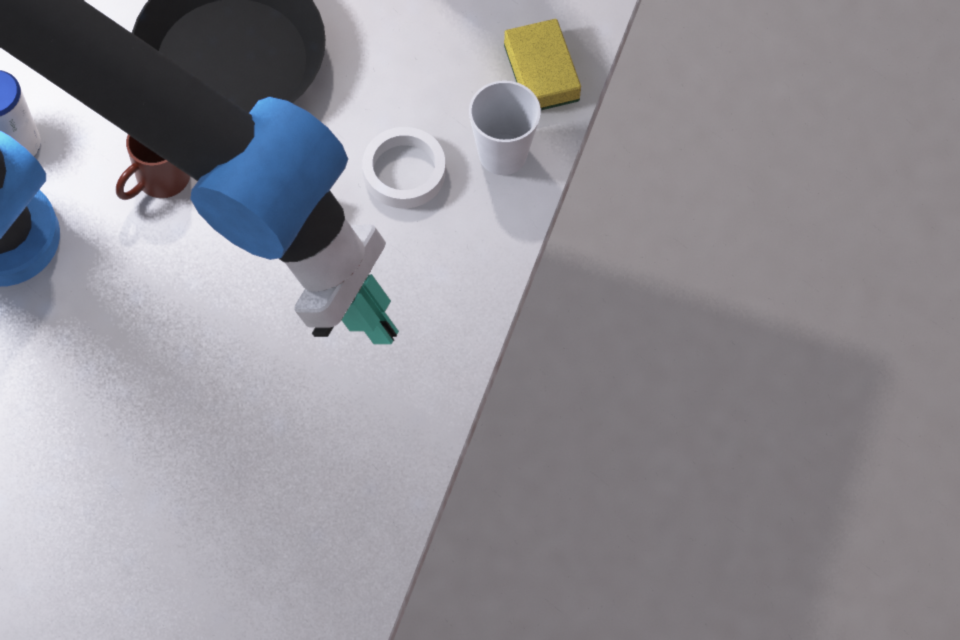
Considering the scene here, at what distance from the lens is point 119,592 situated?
2050 millimetres

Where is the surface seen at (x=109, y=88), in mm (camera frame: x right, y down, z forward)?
(-324, -202, 1640)

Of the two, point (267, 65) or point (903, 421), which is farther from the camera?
point (903, 421)

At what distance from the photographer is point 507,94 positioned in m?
2.234

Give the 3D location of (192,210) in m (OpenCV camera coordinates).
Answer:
(-0.345, -0.132, 2.253)

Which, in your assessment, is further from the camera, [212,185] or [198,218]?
[198,218]

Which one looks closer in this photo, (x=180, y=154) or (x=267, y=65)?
(x=180, y=154)

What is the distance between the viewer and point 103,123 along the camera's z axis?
7.556 ft

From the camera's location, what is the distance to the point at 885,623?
2.899 metres

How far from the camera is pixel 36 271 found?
2204mm

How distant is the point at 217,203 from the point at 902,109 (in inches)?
75.76

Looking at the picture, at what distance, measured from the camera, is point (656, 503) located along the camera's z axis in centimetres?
297.9

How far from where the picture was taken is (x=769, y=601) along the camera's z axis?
291.2 cm

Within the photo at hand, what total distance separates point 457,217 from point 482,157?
0.078m

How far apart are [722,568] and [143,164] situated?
121.6 cm

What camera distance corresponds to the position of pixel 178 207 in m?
2.254

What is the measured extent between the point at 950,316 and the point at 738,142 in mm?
472
